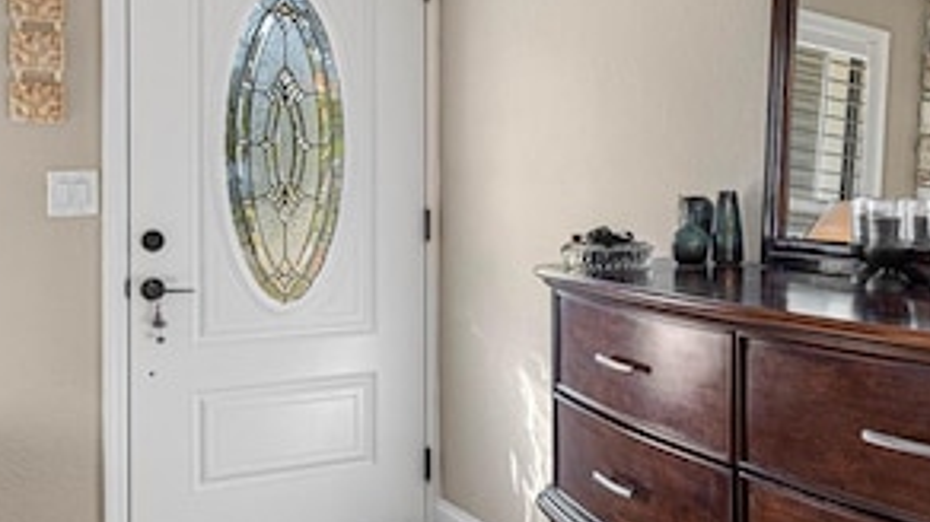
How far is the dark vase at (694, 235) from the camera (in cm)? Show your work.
Edges: (696, 196), (692, 267)
Actual size ≈ 14.5 cm
Size in pixels = √((696 - 692)² + (267 - 196)²) = 71 px
Focal length ≈ 1100 px
Depth = focal length · actual size / size in pixels = 1100 · 14.5 / 71 = 224.6 cm
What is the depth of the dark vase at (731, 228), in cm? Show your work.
Edges: (730, 189), (729, 268)
Actual size ≈ 16.2 cm
Size in pixels = √((730 - 729)² + (268 - 189)²) = 79 px
Depth = focal length · actual size / size in pixels = 1100 · 16.2 / 79 = 225.6 cm
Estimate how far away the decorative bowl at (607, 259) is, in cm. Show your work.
Edges: (560, 259), (652, 260)
Actual size ≈ 18.6 cm
Size in pixels = √((652 - 560)² + (260 - 259)²) = 92 px
Depth = focal length · actual size / size in pixels = 1100 · 18.6 / 92 = 222.4 cm
